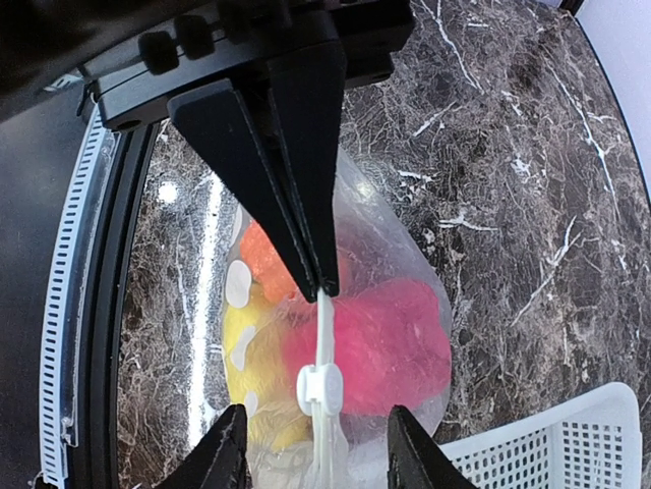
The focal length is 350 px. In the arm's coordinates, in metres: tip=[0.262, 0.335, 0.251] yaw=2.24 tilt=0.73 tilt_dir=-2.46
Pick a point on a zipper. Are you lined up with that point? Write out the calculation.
Zipper: pixel (324, 336)
Going straight down, the gripper lands at: (317, 422)
Offset right in the image ≈ 0.003 m
Offset up in the image ≈ 0.026 m
Image right, in the arm's axes = (cos(yaw), sin(yaw)) = (cos(2.24), sin(2.24)) = (-0.620, 0.784)
Image up, in the arm's axes = (-sin(yaw), cos(yaw)) = (-0.784, -0.620)
Move = offset right × image right + offset up × image up = 0.003 × (-0.620, 0.784) + 0.026 × (-0.784, -0.620) = (-0.022, -0.014) m
Target = tip + move = (0.262, 0.335) + (-0.022, -0.014) = (0.240, 0.321) m
Length of the move = √((-0.022)² + (-0.014)²) = 0.026 m
Lined up (within 0.02 m)? 0.026 ≥ 0.02, so no
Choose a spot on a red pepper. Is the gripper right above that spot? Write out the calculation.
Red pepper: pixel (392, 341)
Going straight down, the gripper lands at: (317, 422)
Offset right in the image ≈ 0.034 m
Offset up in the image ≈ 0.023 m
Image right, in the arm's axes = (cos(yaw), sin(yaw)) = (cos(2.24), sin(2.24)) = (-0.620, 0.784)
Image up, in the arm's axes = (-sin(yaw), cos(yaw)) = (-0.784, -0.620)
Move = offset right × image right + offset up × image up = 0.034 × (-0.620, 0.784) + 0.023 × (-0.784, -0.620) = (-0.039, 0.012) m
Target = tip + move = (0.262, 0.335) + (-0.039, 0.012) = (0.223, 0.347) m
Length of the move = √((-0.039)² + 0.012²) = 0.041 m
Lined up (within 0.02 m)? 0.041 ≥ 0.02, so no
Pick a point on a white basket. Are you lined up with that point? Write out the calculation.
White basket: pixel (549, 443)
Going straight down, the gripper lands at: (317, 422)
Offset right in the image ≈ 0.249 m
Offset up in the image ≈ -0.109 m
Image right, in the arm's axes = (cos(yaw), sin(yaw)) = (cos(2.24), sin(2.24)) = (-0.620, 0.784)
Image up, in the arm's axes = (-sin(yaw), cos(yaw)) = (-0.784, -0.620)
Move = offset right × image right + offset up × image up = 0.249 × (-0.620, 0.784) + (-0.109) × (-0.784, -0.620) = (-0.069, 0.263) m
Target = tip + move = (0.262, 0.335) + (-0.069, 0.263) = (0.193, 0.598) m
Length of the move = √((-0.069)² + 0.263²) = 0.272 m
Lined up (within 0.02 m)? 0.272 ≥ 0.02, so no
